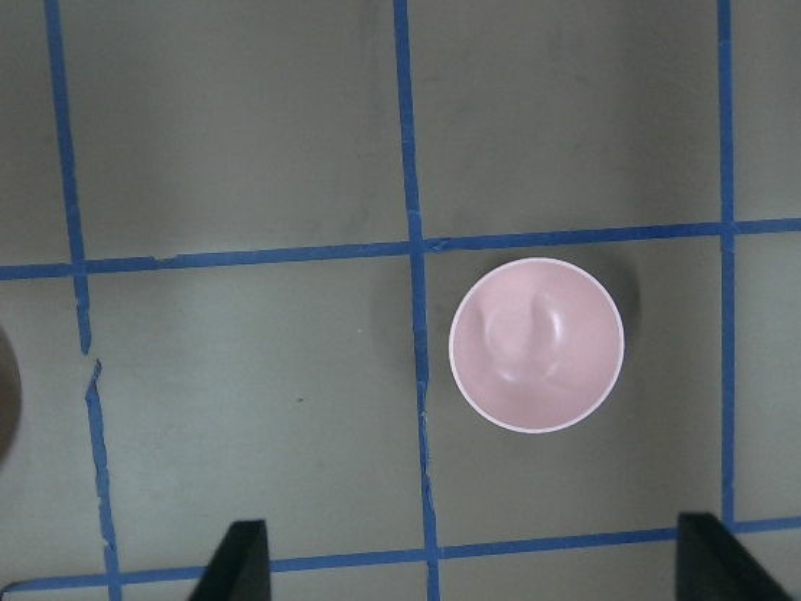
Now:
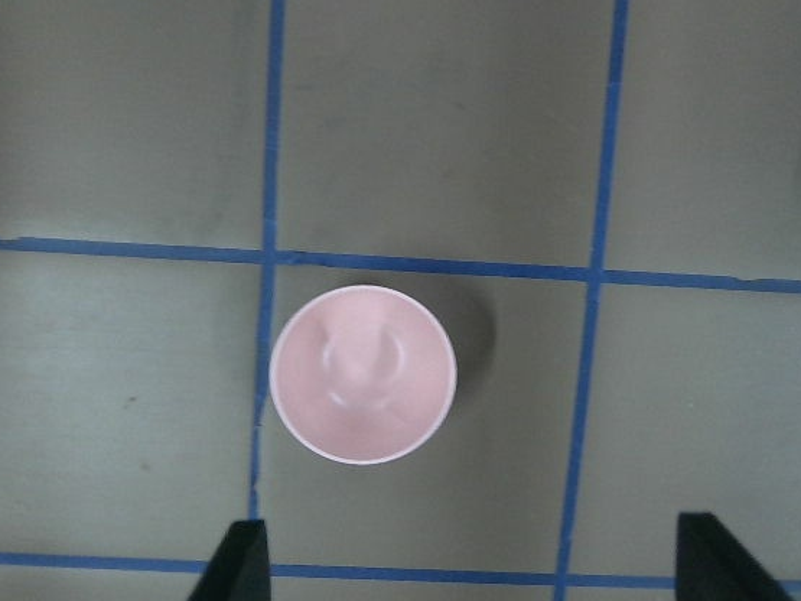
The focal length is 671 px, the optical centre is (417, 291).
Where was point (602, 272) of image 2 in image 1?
[734, 224]
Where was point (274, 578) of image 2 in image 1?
[445, 561]
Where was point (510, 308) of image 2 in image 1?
[651, 269]
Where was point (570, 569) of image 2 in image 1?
[736, 517]
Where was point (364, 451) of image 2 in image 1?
[538, 420]
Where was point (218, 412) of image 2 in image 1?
[383, 403]
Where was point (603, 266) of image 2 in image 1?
[735, 218]
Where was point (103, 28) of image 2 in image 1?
[241, 47]
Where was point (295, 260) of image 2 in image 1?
[441, 247]
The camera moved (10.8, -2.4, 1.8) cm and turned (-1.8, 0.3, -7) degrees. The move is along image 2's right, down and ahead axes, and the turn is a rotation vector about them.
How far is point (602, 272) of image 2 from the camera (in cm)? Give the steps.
In image 1: (734, 224)
Lens distortion: small
Corrected for the turn = (734, 224) rotated by (1.8, -0.3, 7) degrees = (738, 242)
Parallax in x = 738 - 602 = 136 px
Pixels from centre = 738 - 417 = 321 px
Depth = (focal length * move right - pixels from centre * move ahead) / parallax = (671 * 10.8 - 321 * 1.8) / 136 = (7246.8 - 577.8) / 136 = 6669 / 136 = 49.0 cm
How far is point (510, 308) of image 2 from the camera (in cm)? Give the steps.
In image 1: (651, 269)
Lens distortion: small
Corrected for the turn = (651, 269) rotated by (1.8, -0.3, 7) degrees = (649, 276)
Parallax in x = 649 - 510 = 139 px
Pixels from centre = 649 - 417 = 232 px
Depth = (focal length * move right - pixels from centre * move ahead) / parallax = (671 * 10.8 - 232 * 1.8) / 139 = (7246.8 - 417.6) / 139 = 6829.2 / 139 = 49.1 cm
